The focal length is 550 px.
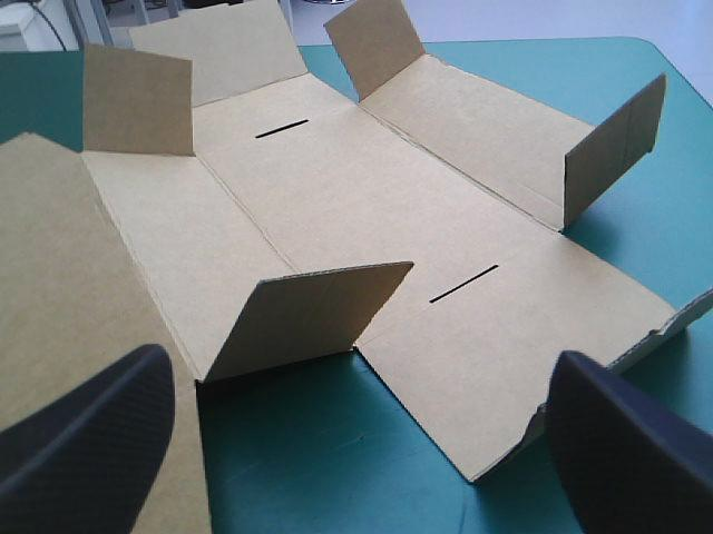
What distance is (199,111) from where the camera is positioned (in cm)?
58.1

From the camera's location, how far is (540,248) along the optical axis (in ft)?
1.305

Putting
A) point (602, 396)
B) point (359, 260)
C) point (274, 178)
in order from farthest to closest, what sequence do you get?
point (274, 178) > point (359, 260) > point (602, 396)

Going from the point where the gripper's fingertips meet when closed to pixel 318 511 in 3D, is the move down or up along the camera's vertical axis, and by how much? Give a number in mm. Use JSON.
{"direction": "down", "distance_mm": 97}

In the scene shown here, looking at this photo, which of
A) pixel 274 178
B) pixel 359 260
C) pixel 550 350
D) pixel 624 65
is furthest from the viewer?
pixel 624 65

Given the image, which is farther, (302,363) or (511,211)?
(511,211)

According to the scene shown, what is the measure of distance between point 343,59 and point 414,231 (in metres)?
0.220

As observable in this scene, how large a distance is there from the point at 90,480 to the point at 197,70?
551 millimetres

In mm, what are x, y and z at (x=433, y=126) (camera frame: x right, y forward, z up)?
(76, 527, 110)

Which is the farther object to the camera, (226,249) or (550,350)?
(226,249)

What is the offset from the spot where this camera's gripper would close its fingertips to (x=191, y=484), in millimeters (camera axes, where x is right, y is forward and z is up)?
(-74, 123, -76)

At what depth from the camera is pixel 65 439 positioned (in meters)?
0.081

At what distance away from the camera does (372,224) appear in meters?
0.429

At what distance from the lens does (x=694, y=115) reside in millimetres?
536

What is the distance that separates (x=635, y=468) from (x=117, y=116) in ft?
1.552

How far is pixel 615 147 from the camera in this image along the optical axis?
1.196 feet

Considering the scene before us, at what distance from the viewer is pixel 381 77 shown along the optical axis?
569 mm

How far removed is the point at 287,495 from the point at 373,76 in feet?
1.376

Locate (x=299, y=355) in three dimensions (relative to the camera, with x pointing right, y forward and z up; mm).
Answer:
(-31, 312, -65)

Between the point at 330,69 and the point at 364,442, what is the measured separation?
0.481 m

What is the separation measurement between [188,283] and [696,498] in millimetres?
352

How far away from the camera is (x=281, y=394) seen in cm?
31.4

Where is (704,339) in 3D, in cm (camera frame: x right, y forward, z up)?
(21.0, 33.3, -5.9)

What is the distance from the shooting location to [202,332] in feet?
1.151

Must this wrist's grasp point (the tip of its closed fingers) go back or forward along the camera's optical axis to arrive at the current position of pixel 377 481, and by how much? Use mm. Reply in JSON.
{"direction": "forward", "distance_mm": 151}

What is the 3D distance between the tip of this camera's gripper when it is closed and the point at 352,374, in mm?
205

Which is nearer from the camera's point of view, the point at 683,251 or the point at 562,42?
the point at 683,251
